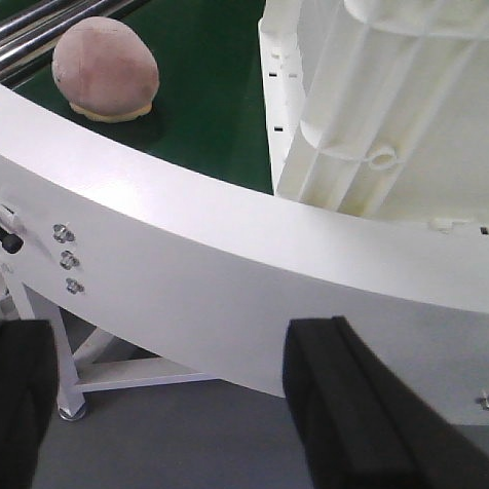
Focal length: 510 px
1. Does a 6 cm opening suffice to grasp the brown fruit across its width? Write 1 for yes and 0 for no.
0
